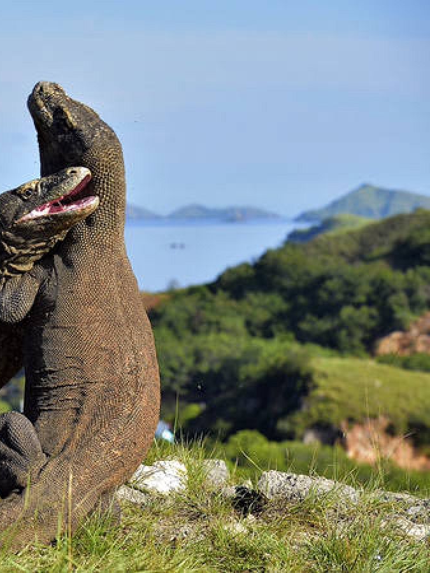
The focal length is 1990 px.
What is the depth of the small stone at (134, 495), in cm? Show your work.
Edges: (116, 491), (148, 502)
True size ≈ 26.0 cm
Size in the image = sqrt((148 - 116)^2 + (502 - 491)^2) = 34 px
Distance = focal length * true size / size in the image = 1990 * 26.0 / 34 = 1521.8 cm
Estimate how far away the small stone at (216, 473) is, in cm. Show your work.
Edges: (216, 459), (216, 487)
True size ≈ 24.7 cm
Size in the image = 487 - 459 = 28 px
Distance = focal length * true size / size in the image = 1990 * 24.7 / 28 = 1755.5 cm
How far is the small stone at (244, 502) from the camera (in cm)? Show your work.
Edges: (224, 495), (265, 495)
True size ≈ 30.6 cm
Size in the image = 265 - 224 = 41 px
Distance = focal length * true size / size in the image = 1990 * 30.6 / 41 = 1485.2 cm
